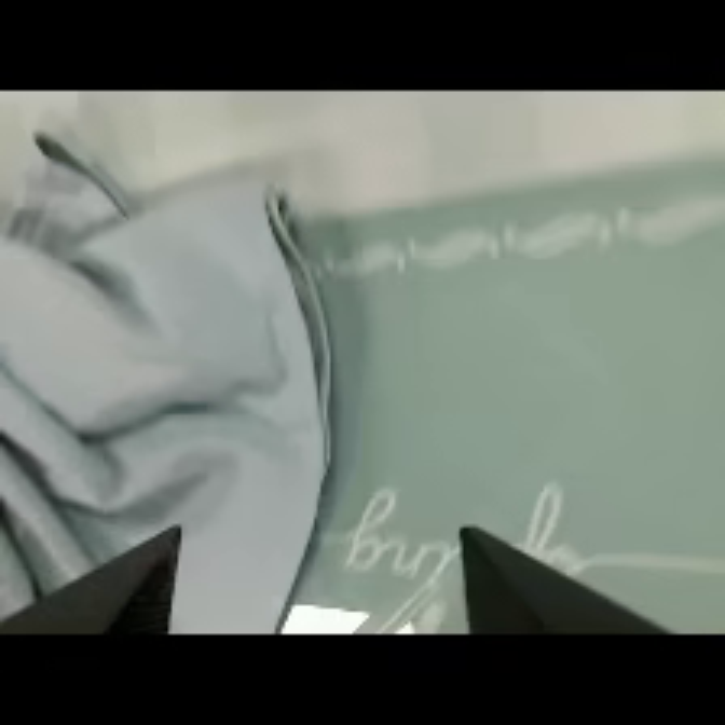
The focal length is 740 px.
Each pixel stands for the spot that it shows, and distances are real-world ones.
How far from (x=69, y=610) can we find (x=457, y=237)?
0.184 meters

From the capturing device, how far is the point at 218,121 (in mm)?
300

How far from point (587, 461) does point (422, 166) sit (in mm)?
119

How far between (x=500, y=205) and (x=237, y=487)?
16.3 cm

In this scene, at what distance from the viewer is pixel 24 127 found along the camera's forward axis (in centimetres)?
34.7

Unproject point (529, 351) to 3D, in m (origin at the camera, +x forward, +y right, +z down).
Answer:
(0.258, 0.075, -0.018)

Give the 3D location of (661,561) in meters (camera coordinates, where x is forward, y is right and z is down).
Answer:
(0.253, 0.118, 0.054)

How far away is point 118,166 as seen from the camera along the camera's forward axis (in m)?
0.327

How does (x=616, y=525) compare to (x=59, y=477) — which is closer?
(x=616, y=525)

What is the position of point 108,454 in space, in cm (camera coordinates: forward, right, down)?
(36.6, -10.2, 2.6)

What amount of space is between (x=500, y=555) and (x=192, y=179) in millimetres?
212

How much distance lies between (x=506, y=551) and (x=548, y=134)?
0.463 ft

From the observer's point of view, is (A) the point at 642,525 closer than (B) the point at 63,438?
Yes

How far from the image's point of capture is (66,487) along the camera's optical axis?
0.376 metres

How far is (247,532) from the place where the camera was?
33.3 cm

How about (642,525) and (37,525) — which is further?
(37,525)

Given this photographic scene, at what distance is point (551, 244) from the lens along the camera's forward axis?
9.70 inches

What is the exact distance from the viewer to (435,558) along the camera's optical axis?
29.9 centimetres

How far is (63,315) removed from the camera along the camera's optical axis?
351mm

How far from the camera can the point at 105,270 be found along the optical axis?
0.336 meters

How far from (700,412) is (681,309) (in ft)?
0.110
